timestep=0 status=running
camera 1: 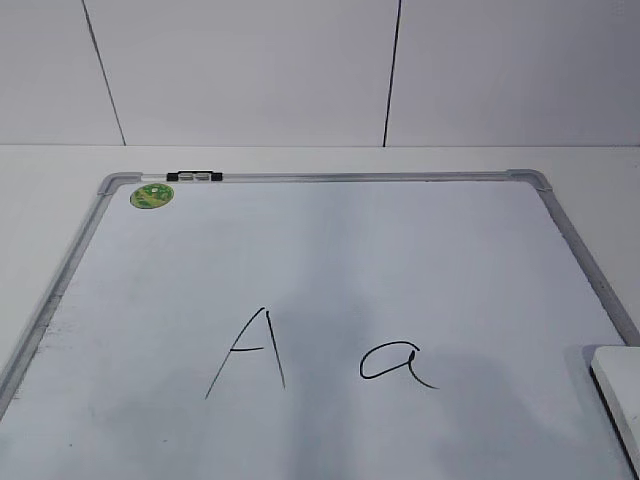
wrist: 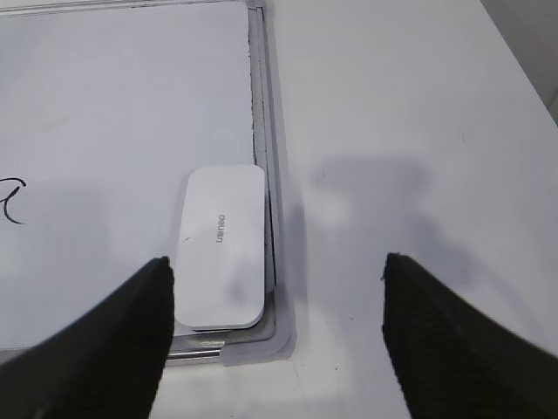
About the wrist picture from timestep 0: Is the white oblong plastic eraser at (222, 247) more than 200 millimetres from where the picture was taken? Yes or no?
yes

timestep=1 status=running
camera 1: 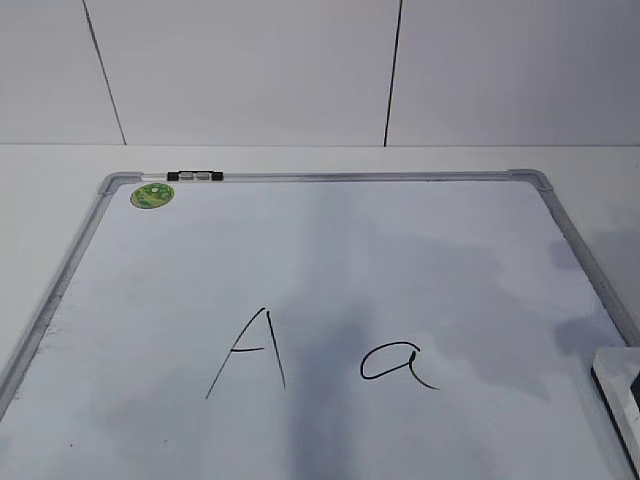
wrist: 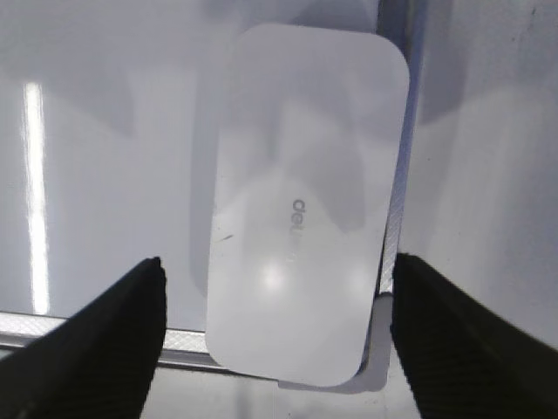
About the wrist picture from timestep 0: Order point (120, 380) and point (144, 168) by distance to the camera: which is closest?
point (120, 380)

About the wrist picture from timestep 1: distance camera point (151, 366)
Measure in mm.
103 millimetres

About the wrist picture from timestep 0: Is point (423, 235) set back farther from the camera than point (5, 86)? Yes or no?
no

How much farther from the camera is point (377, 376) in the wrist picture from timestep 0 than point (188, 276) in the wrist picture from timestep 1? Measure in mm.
95 millimetres

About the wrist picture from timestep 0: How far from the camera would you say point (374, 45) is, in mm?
518 millimetres

